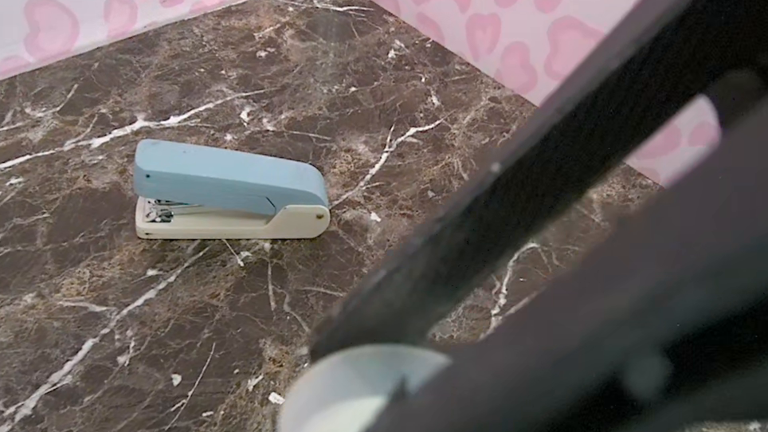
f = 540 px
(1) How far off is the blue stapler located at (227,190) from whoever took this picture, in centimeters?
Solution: 40.3 centimeters, roughly.
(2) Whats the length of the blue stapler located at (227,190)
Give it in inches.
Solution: Somewhere around 5.5 inches.
